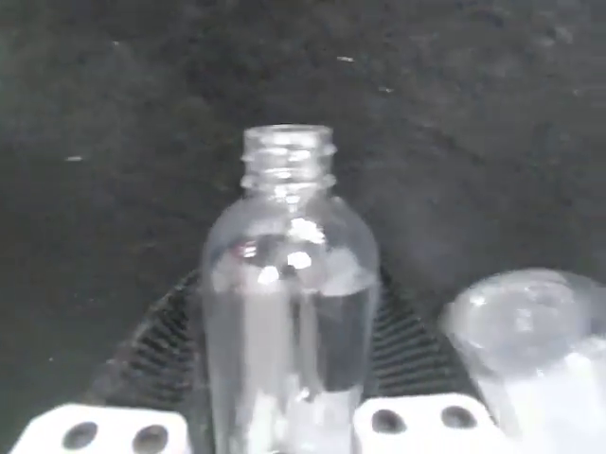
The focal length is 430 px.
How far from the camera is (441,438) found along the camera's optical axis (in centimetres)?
7.4

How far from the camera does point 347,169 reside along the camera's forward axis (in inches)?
4.70

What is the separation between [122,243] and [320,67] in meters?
0.074

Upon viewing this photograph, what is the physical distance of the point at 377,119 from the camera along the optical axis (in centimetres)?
11.6

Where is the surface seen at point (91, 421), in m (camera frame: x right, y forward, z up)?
(-0.036, 0.075, -0.035)

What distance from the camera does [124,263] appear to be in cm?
12.7

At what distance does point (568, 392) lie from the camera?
0.440 ft

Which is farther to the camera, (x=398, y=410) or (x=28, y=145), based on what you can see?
(x=28, y=145)

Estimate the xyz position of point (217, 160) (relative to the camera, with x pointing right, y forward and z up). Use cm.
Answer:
(-2.1, 11.7, 1.7)

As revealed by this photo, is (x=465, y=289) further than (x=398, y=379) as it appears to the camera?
Yes

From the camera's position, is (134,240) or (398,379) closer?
(398,379)

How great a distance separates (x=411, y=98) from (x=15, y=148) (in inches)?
4.24

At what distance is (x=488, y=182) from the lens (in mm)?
120

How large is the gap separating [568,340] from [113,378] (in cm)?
12.5

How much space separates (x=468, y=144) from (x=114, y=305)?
4.47 inches

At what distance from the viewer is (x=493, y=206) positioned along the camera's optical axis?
0.122 metres

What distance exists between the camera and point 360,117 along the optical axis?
0.379 feet

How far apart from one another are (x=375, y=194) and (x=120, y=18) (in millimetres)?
80

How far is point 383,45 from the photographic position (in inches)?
4.36

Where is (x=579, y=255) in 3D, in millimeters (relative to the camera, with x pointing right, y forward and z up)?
(83, 126, -10)

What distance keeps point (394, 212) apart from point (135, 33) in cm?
8.3
